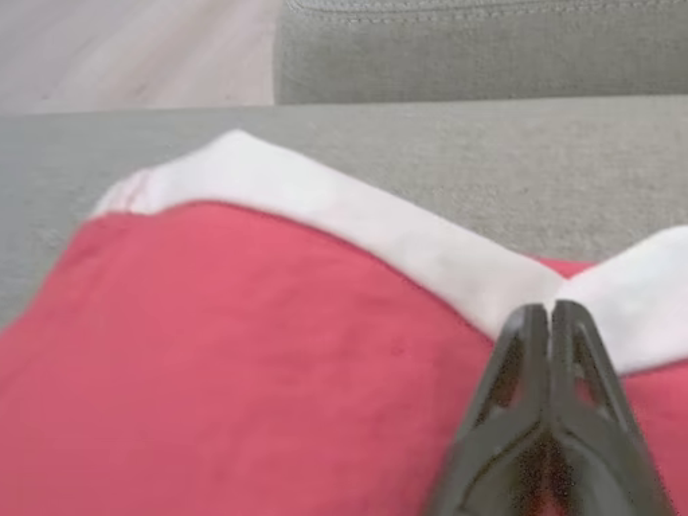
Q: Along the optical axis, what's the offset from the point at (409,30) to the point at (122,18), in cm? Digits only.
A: 99.7
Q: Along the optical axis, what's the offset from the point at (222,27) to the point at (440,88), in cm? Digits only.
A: -86.0
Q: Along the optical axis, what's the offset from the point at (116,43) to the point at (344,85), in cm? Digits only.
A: -90.0
